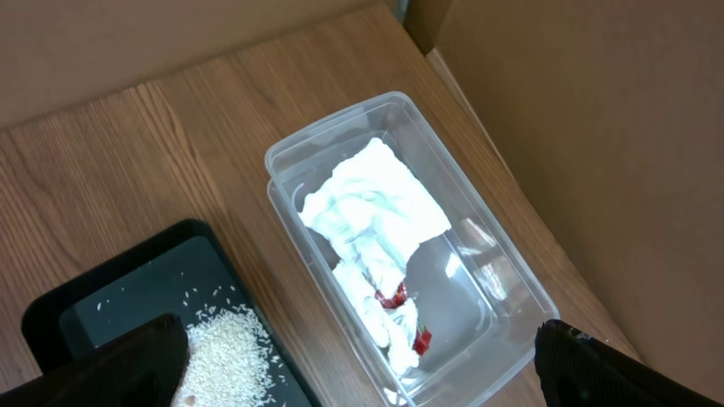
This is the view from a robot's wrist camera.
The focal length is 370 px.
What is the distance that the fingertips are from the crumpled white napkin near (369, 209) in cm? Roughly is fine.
35 centimeters
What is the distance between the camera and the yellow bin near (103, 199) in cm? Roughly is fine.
Not in frame
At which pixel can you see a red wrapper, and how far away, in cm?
(422, 340), 42 centimeters
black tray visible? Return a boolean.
True
